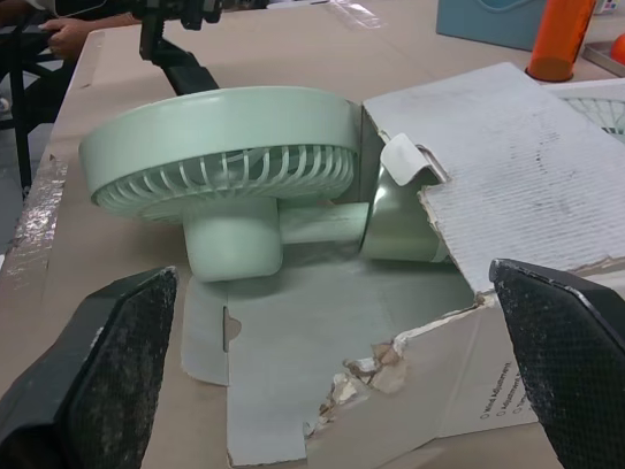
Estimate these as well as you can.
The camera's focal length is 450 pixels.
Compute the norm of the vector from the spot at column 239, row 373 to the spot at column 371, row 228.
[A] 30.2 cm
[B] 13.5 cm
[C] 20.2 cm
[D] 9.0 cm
[D] 9.0 cm
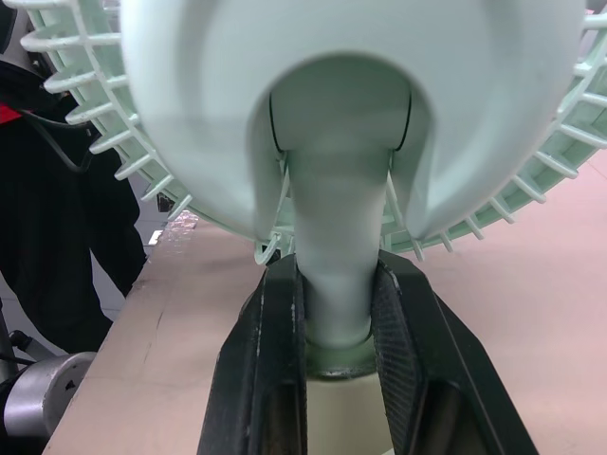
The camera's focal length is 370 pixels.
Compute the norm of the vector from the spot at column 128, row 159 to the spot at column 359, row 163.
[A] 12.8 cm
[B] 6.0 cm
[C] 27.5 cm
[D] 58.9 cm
[B] 6.0 cm
